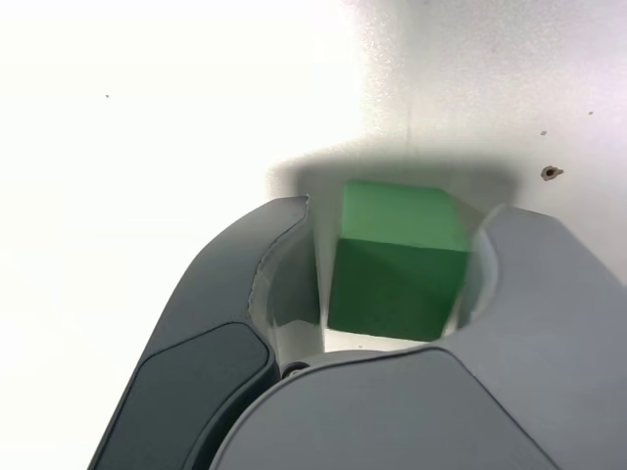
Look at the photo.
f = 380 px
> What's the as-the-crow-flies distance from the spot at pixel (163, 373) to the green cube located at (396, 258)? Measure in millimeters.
65 millimeters.
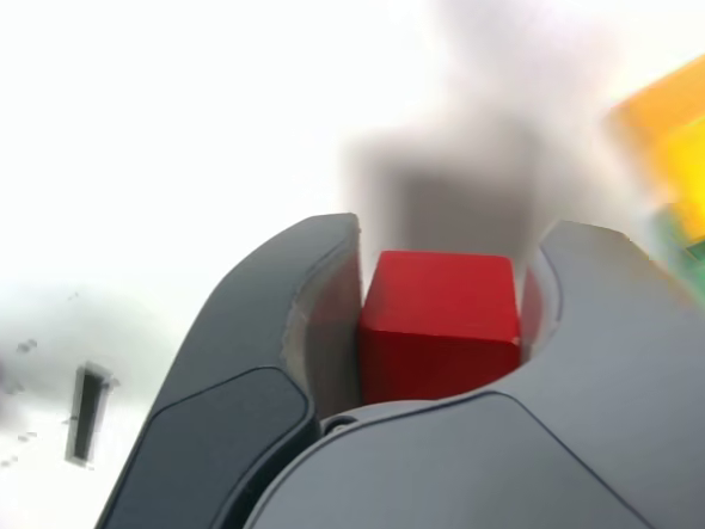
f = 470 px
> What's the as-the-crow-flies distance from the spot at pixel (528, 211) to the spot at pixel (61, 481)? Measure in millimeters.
492 millimeters.
